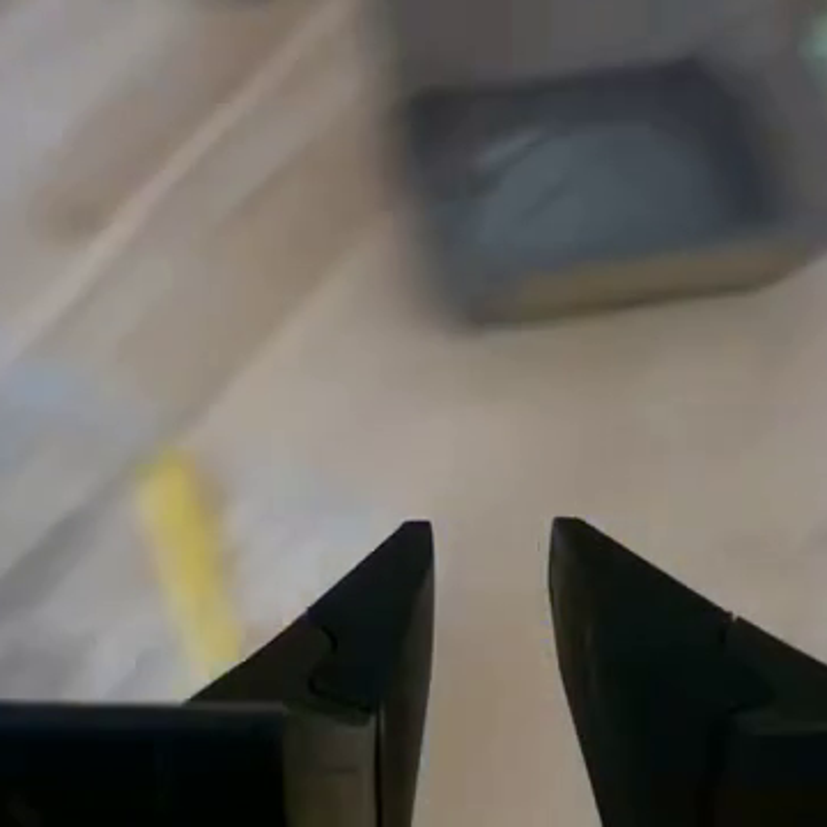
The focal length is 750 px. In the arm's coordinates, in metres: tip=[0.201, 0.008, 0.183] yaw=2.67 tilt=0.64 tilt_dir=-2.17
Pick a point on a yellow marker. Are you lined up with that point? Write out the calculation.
Yellow marker: at (187, 570)
Where the gripper would land if it went straight down: (380, 608)
Offset right in the picture ≈ -0.081 m
Offset up in the picture ≈ 0.016 m
Picture right, in the arm's axes = (cos(yaw), sin(yaw)) = (cos(2.67), sin(2.67)) = (-0.891, 0.454)
Picture up, in the arm's axes = (-sin(yaw), cos(yaw)) = (-0.454, -0.891)
Move = offset right · picture right + offset up · picture up = -0.081 · (-0.891, 0.454) + 0.016 · (-0.454, -0.891) = (0.065, -0.051) m
New position = tip + move = (0.201, 0.008) + (0.065, -0.051) = (0.266, -0.043) m
Distance to move = √(0.065² + (-0.051)²) = 0.083 m
Lined up (within 0.02 m)? 0.083 ≥ 0.02, so no
